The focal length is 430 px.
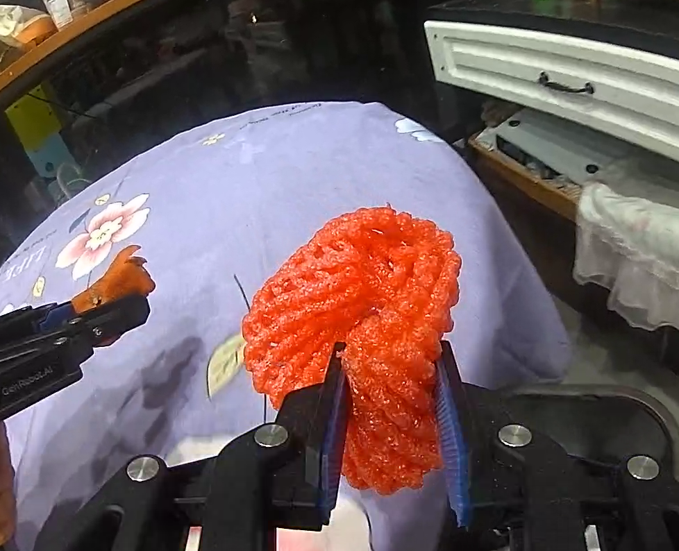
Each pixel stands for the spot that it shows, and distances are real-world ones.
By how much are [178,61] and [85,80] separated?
1.945ft

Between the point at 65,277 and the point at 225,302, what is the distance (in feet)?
0.931

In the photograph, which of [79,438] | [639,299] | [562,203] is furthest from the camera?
[562,203]

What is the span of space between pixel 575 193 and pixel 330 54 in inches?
48.12

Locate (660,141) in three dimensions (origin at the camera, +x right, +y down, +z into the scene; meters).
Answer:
(0.446, -0.184, 0.452)

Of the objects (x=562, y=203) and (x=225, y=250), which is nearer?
(x=225, y=250)

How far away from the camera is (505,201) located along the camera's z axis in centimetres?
95.4

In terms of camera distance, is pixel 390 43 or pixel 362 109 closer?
pixel 362 109

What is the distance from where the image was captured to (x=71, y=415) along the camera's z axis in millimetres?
266

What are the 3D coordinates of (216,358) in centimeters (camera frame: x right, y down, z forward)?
(-7.9, 5.3, 26.2)

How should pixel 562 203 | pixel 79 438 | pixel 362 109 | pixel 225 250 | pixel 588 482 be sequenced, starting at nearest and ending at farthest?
pixel 588 482 < pixel 79 438 < pixel 225 250 < pixel 362 109 < pixel 562 203

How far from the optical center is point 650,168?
59.6 cm

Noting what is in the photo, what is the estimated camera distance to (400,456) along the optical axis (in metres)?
0.112

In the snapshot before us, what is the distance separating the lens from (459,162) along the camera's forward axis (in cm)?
33.7

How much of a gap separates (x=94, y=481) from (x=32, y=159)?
52.15 inches

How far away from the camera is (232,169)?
0.473m

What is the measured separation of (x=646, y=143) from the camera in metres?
0.478

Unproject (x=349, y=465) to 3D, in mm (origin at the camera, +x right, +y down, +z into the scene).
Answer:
(2, 55, 116)

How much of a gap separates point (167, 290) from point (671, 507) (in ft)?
1.152

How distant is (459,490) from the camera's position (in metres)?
0.068

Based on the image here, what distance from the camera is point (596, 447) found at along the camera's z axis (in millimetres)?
359

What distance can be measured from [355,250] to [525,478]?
0.281 feet

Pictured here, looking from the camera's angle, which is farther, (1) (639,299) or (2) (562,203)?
(2) (562,203)
